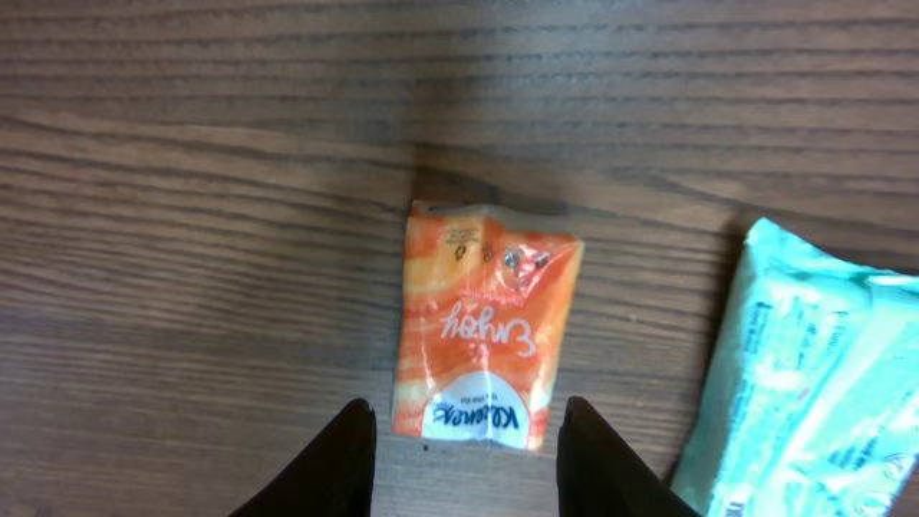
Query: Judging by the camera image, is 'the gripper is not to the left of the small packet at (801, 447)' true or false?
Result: false
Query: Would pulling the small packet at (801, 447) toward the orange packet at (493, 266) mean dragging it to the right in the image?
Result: no
